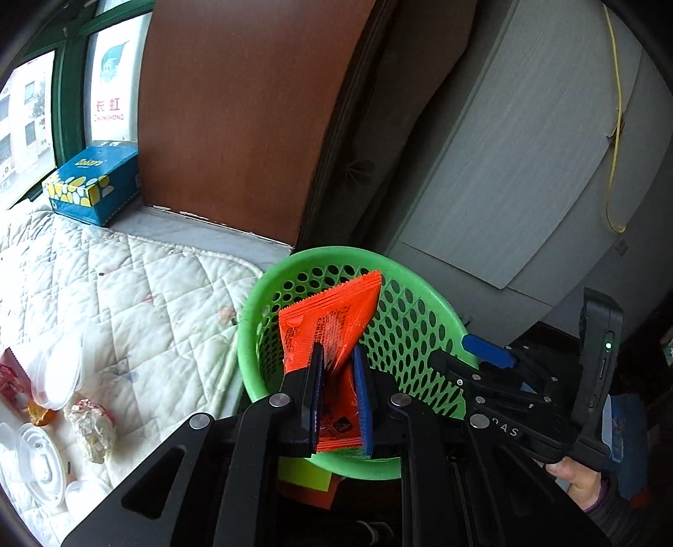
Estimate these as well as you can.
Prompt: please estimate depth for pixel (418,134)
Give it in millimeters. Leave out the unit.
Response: 535

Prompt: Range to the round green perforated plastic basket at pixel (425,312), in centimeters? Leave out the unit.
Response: 34.3

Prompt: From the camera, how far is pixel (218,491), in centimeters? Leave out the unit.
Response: 4.8

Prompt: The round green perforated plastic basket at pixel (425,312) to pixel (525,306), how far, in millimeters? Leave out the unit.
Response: 628

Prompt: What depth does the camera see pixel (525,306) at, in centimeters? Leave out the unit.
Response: 70.0

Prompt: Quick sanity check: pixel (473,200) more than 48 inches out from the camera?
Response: no

